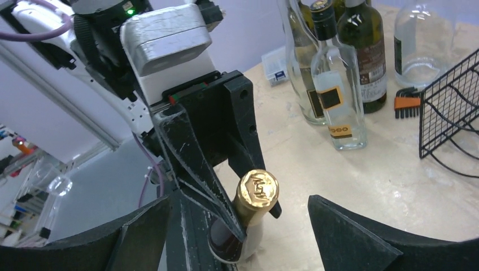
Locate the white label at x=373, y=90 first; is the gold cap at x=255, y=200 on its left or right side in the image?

Left.

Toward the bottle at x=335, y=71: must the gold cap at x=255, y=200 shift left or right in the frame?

Right.

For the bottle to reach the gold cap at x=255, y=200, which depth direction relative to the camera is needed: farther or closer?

Closer.

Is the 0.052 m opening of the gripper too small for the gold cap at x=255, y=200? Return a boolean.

False

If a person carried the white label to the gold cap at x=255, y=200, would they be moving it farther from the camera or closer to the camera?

Closer.

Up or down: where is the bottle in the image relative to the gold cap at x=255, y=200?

Up.

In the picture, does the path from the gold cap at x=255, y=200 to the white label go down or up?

Up.

